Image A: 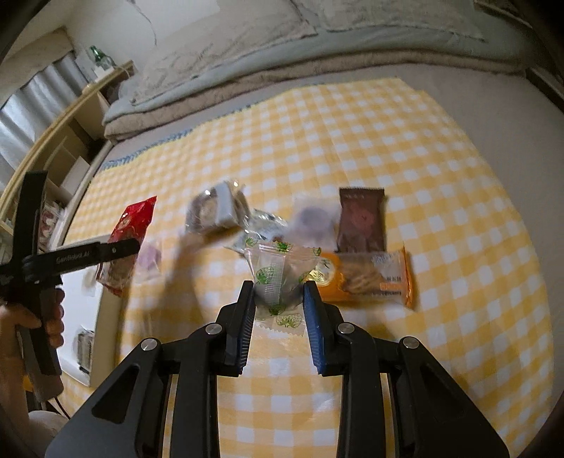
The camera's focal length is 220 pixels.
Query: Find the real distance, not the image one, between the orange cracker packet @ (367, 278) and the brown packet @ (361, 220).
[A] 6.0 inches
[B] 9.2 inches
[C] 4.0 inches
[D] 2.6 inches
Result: [D]
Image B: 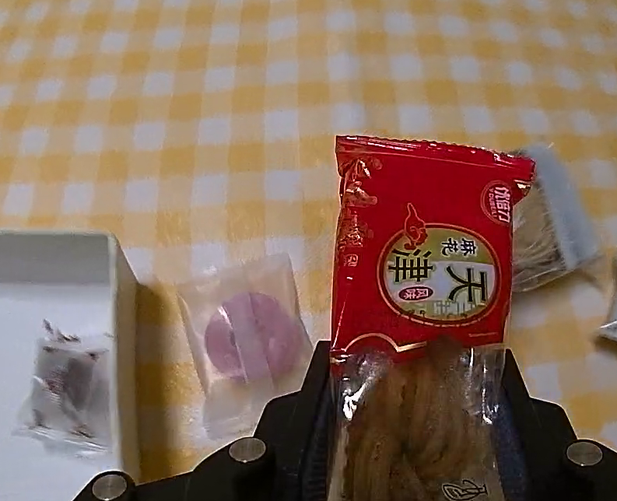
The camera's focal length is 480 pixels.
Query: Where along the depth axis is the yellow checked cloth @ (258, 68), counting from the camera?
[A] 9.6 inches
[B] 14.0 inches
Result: [A]
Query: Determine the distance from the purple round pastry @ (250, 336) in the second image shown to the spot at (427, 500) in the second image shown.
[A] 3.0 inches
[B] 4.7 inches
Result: [B]
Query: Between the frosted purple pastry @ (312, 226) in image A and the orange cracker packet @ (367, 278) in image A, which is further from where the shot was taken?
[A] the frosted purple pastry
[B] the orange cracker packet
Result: [A]
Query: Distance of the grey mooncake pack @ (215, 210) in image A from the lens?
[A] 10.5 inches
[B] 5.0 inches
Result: [A]
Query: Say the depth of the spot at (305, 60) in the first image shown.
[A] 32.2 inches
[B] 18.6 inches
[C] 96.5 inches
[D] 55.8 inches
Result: [B]
